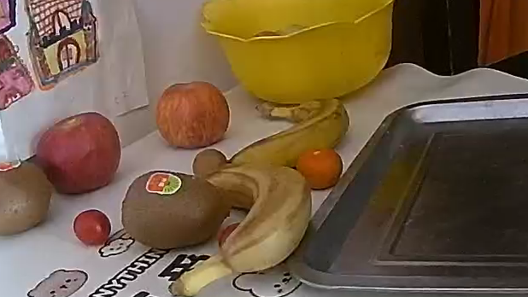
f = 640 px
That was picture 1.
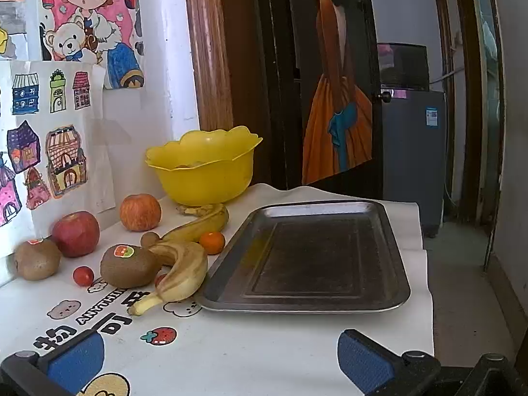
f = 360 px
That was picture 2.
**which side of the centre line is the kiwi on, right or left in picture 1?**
left

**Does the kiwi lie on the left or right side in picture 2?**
left

